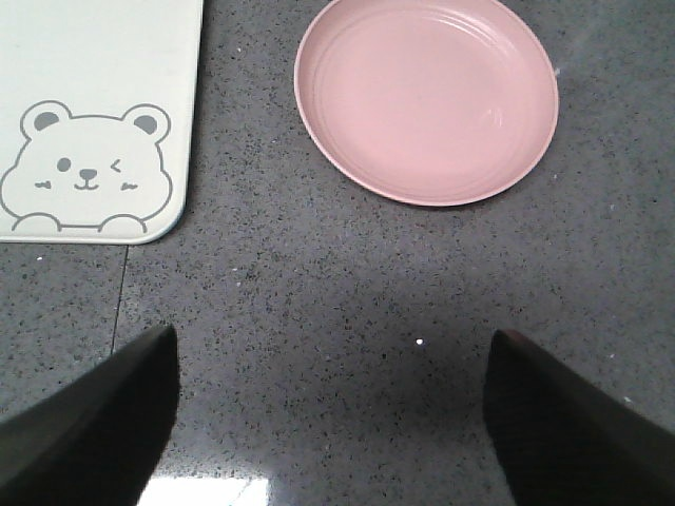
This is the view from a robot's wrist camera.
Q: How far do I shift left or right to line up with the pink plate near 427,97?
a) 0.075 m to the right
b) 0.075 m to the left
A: a)
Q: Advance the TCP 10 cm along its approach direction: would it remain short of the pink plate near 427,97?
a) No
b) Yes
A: b)
